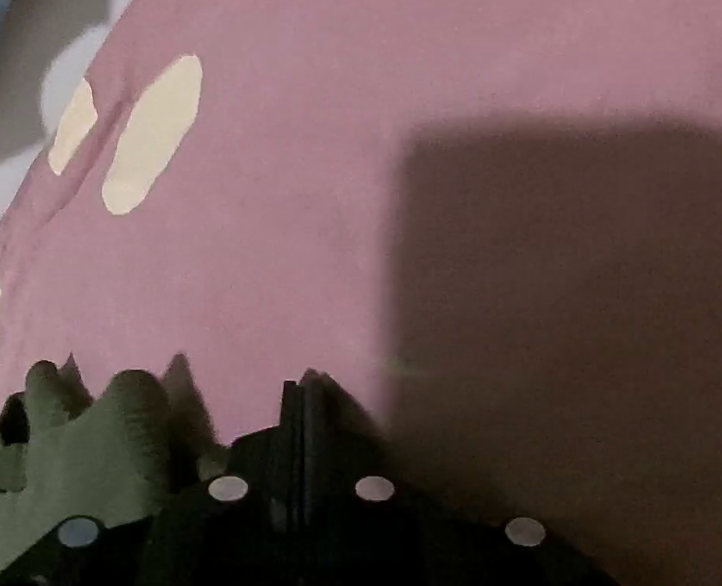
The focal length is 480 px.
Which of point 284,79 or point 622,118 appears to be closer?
point 622,118

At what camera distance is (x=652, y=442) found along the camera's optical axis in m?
0.074

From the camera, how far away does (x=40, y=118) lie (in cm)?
60.5

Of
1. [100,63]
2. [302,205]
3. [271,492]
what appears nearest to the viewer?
[271,492]

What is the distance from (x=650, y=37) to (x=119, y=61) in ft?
1.165

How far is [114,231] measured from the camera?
0.771 ft

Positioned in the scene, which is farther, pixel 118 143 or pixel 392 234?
pixel 118 143

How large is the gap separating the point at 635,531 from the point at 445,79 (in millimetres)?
114

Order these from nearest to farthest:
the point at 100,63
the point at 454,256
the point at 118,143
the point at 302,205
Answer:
the point at 454,256
the point at 302,205
the point at 118,143
the point at 100,63

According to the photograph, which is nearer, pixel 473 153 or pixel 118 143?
pixel 473 153

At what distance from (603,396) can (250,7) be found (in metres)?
0.212

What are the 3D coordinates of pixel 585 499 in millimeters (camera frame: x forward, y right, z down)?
(79, 44, 39)

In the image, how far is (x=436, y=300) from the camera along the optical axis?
0.110 m

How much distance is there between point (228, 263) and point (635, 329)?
0.126 meters

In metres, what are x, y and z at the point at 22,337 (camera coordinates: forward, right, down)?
(0.322, -0.273, 0.039)

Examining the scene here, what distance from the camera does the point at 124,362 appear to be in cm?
19.4

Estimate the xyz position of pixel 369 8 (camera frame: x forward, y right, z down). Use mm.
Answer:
(142, 5, -95)

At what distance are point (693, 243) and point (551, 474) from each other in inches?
2.05

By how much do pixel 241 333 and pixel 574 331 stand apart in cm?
9.9

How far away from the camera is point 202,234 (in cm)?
17.4

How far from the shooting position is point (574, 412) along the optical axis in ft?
0.280

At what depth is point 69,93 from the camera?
1.913ft

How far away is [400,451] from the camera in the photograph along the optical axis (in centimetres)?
10.6
